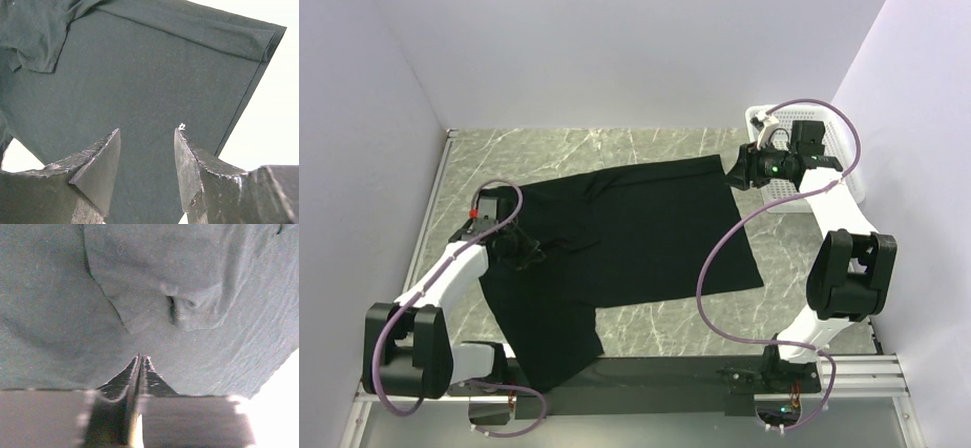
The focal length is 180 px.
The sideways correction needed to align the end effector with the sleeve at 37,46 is 0.266m left.
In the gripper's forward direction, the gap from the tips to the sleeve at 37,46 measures 0.301m.
